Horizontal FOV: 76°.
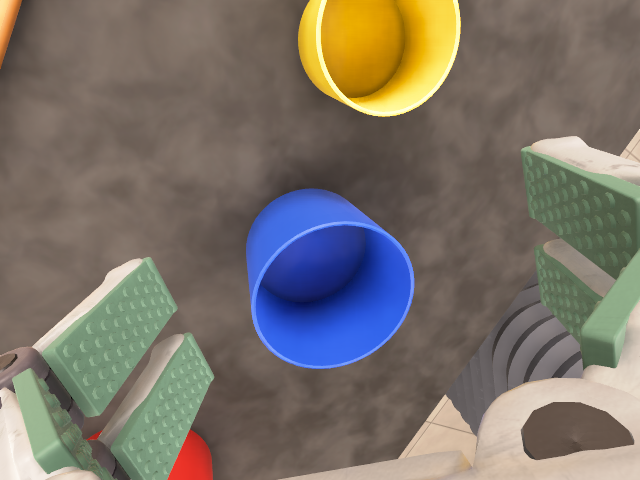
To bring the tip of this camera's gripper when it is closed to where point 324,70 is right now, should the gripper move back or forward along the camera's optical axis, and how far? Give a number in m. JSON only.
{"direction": "forward", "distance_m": 0.117}

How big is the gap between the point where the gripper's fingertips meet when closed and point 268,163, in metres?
0.23

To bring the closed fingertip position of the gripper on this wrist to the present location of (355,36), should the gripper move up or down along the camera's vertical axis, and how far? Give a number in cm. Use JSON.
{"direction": "up", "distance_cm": 16.5}

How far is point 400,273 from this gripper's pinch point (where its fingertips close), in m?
0.19

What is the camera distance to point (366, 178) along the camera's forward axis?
36.2 cm

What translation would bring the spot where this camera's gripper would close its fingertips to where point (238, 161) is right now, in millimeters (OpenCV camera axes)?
(-74, -76, 200)

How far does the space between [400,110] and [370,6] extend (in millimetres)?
94

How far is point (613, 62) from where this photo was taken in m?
0.38

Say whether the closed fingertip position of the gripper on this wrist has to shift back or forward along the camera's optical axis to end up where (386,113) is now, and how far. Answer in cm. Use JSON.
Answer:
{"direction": "forward", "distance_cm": 13.7}

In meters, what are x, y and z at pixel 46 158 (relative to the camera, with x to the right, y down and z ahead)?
(-0.198, -0.059, 0.294)

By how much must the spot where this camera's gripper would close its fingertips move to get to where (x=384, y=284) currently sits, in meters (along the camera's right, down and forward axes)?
(0.046, 0.025, 0.213)

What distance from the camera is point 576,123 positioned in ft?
1.29

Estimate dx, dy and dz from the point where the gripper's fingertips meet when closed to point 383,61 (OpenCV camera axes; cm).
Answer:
(4.2, -15.1, 18.9)

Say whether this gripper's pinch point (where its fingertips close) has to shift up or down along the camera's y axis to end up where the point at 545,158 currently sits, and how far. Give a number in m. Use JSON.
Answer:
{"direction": "up", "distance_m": 0.032}

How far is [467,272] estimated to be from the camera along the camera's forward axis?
0.43 metres

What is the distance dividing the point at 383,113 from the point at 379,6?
0.10 meters

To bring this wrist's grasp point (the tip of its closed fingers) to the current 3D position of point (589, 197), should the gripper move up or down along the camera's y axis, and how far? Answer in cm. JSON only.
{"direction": "up", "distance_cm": 2.1}

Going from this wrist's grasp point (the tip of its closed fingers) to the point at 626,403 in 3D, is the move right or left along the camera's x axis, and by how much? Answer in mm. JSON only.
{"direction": "right", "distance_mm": 19}

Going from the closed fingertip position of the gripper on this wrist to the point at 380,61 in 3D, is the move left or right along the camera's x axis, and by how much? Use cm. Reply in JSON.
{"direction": "right", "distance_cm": 3.9}

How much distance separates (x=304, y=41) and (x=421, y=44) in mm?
86
